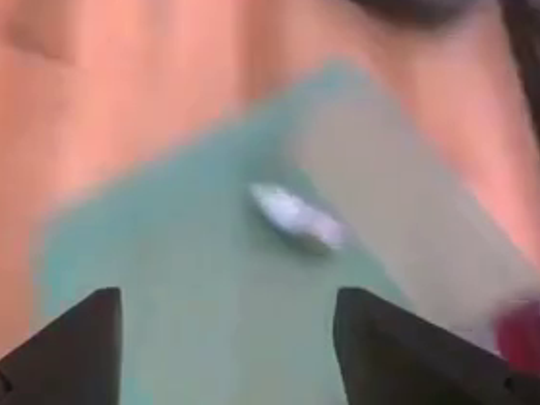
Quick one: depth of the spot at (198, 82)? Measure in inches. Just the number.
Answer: 13.6
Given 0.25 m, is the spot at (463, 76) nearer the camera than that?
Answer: No
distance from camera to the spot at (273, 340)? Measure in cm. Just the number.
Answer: 29.6
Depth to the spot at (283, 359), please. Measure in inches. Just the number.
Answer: 11.6
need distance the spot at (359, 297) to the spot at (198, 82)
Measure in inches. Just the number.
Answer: 10.3
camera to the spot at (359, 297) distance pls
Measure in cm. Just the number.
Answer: 10.3
